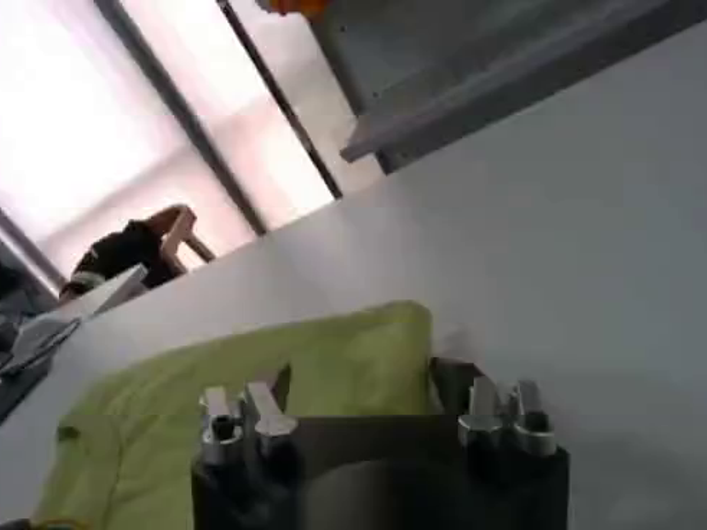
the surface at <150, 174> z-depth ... 201.1 centimeters
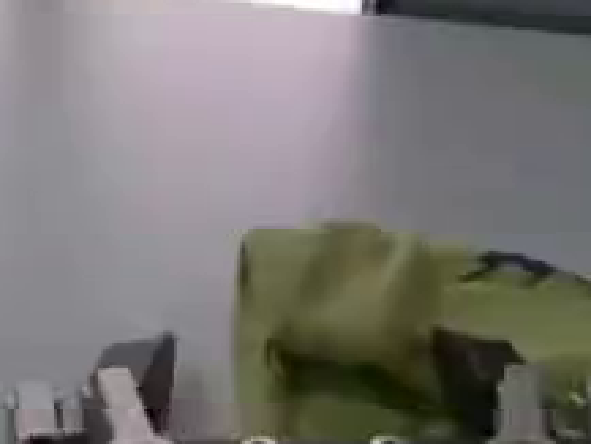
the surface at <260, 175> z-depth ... 35.8 centimeters
